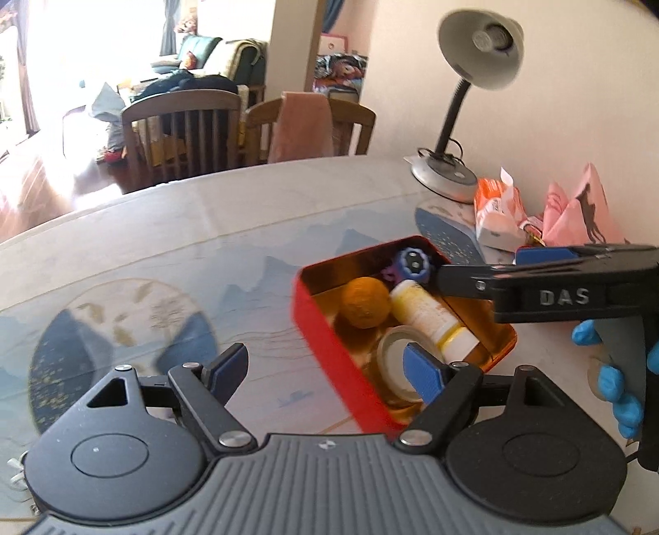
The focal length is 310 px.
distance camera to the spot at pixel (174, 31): 2827mm.
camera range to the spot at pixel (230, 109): 944mm.
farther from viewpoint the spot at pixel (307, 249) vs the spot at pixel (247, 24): The spot at pixel (247, 24).
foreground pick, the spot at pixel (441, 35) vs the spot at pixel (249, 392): The spot at pixel (249, 392).
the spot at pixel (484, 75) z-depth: 364mm.
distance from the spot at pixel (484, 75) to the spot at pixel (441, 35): 93mm.
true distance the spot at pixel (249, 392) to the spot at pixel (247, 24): 2450mm.
